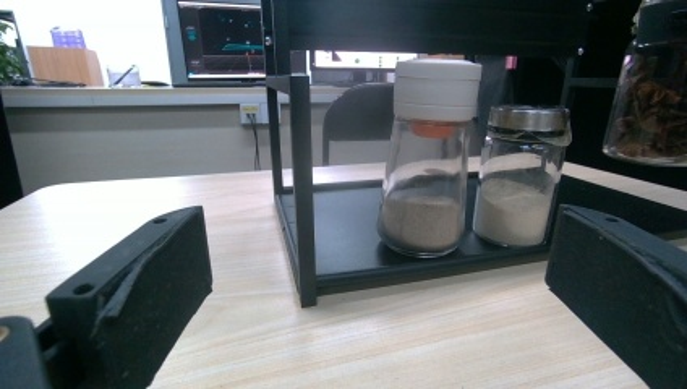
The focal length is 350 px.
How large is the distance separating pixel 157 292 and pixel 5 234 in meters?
0.476

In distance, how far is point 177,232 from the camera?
0.265ft

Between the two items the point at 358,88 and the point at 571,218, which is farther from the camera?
the point at 358,88

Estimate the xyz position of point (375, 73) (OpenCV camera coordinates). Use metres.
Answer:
(0.172, -0.678, 1.954)

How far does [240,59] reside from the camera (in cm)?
180.3

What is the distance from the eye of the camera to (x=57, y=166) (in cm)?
141.5

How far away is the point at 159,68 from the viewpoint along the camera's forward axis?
3358 millimetres

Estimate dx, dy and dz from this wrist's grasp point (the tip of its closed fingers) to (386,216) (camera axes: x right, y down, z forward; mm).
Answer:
(30, 12, 219)

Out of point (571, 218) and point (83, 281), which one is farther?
point (571, 218)

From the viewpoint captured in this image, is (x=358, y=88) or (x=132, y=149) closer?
(x=358, y=88)

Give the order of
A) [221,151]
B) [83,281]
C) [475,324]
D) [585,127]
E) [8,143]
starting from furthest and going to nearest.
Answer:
[221,151] → [585,127] → [8,143] → [475,324] → [83,281]

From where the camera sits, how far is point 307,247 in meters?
0.257

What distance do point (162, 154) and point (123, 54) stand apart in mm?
2443

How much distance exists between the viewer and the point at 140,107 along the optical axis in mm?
1438

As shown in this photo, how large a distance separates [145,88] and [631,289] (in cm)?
165.0

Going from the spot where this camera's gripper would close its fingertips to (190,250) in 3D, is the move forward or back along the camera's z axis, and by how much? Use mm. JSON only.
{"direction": "back", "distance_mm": 27}

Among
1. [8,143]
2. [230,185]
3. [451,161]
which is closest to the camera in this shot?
[451,161]

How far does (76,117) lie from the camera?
138.4 cm

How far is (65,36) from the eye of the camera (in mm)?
3101

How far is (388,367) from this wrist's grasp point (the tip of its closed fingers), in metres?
0.141

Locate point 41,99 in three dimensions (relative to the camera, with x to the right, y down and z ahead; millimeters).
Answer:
(-1143, -364, 1320)

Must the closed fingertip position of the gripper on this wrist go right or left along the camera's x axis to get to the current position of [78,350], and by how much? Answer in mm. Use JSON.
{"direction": "left", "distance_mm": 53}

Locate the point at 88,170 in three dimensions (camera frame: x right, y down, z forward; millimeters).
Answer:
(-1062, -104, 1452)

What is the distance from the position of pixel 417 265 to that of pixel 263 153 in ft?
4.678

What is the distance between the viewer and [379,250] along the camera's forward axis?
33.9cm

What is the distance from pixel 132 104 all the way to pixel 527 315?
62.19 inches

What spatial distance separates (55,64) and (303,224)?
3975 millimetres
